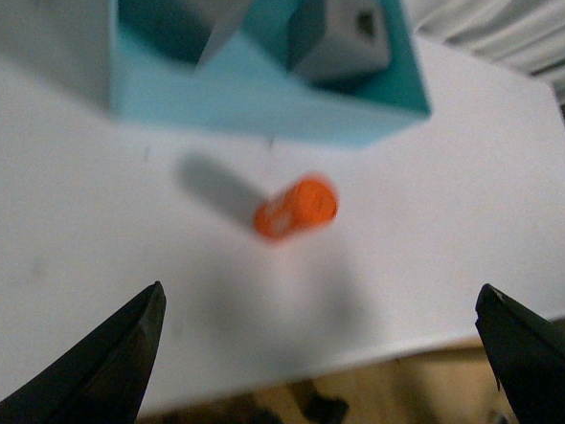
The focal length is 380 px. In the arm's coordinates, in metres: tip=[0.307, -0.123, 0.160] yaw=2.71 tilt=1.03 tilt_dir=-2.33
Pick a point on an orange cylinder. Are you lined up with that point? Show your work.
Orange cylinder: at (305, 207)
Where the gripper would land if lowered vertically: (132, 345)
Error right in the image: about 0.097 m
Error up in the image: about 0.103 m
Image right, in the arm's axes = (cos(yaw), sin(yaw)) = (cos(2.71), sin(2.71)) = (-0.908, 0.418)
Image up, in the arm's axes = (-sin(yaw), cos(yaw)) = (-0.418, -0.908)
Move = error right * image right + error up * image up = 0.097 * (-0.908, 0.418) + 0.103 * (-0.418, -0.908) = (-0.131, -0.053) m
Goal = tip + move = (0.307, -0.123) + (-0.131, -0.053) = (0.176, -0.176) m
Distance to move = sqrt((-0.131)^2 + (-0.053)^2) = 0.141 m
Lined up (within 0.02 m)? 0.141 >= 0.02, so no
